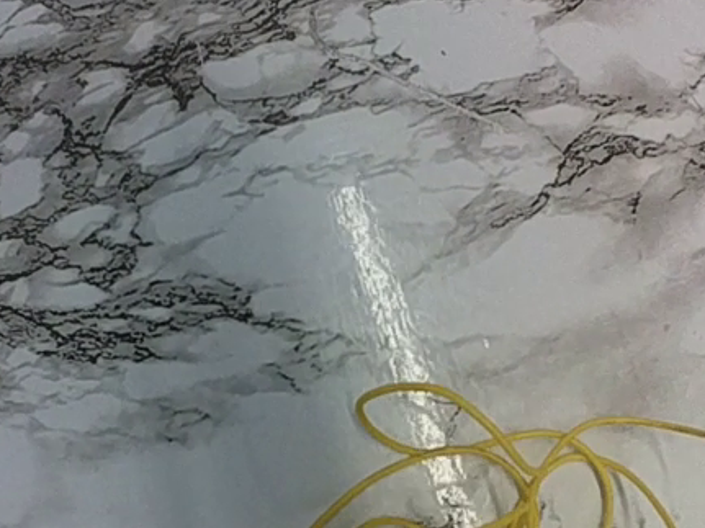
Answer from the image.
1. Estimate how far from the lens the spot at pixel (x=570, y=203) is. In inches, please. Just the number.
6.1
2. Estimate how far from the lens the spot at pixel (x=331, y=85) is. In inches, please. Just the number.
6.6
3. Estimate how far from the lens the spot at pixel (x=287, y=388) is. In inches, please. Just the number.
5.5
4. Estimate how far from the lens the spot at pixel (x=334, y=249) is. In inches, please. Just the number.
5.9
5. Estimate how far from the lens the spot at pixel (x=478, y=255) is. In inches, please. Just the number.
5.9
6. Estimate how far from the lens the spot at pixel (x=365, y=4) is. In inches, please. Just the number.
7.0
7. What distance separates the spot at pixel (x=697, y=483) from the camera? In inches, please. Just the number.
5.1
